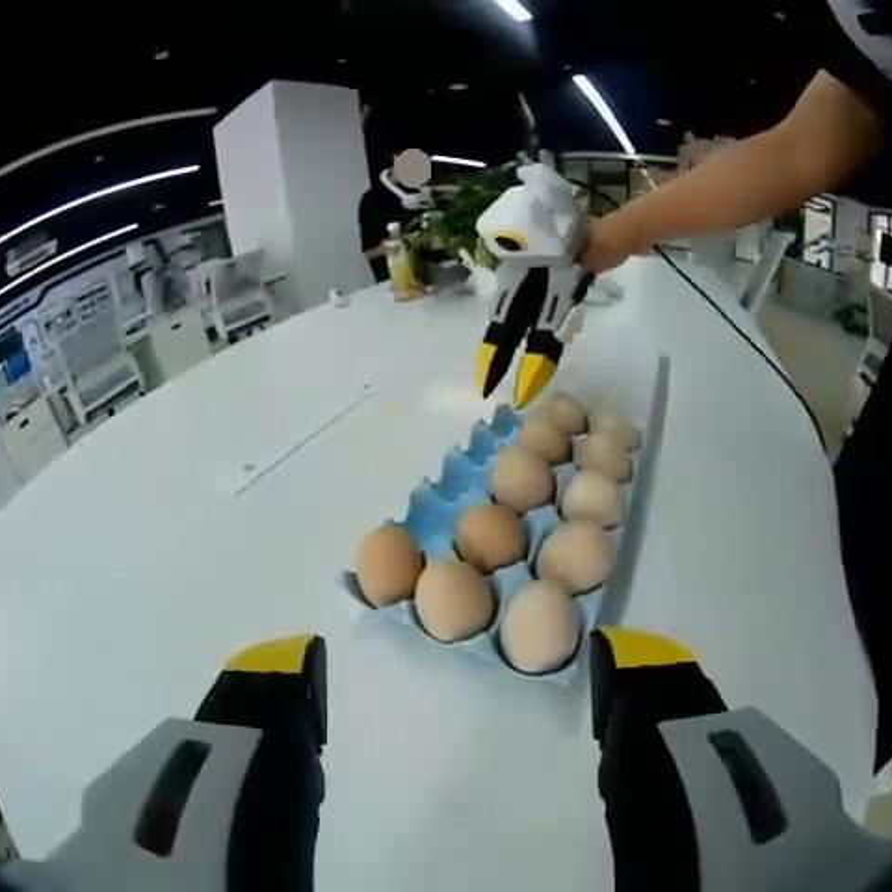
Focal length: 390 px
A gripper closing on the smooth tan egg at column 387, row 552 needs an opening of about 0.036 meters.
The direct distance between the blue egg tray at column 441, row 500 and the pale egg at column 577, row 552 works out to 0.091 meters.
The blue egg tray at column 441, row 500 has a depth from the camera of 0.242 meters.
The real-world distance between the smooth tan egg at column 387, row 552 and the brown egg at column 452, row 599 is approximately 0.048 meters.
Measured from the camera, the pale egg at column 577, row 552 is 0.186 meters away.
